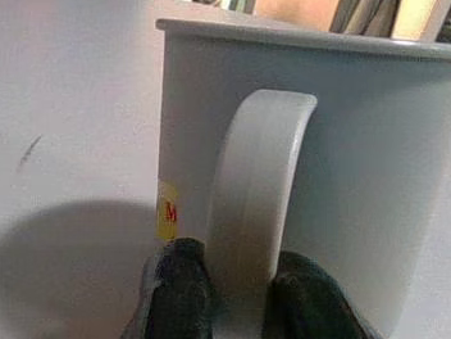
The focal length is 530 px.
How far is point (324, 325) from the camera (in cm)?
7.3
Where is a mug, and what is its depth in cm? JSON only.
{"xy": [310, 104], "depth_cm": 9.6}
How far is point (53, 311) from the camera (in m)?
0.14
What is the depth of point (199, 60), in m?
0.11
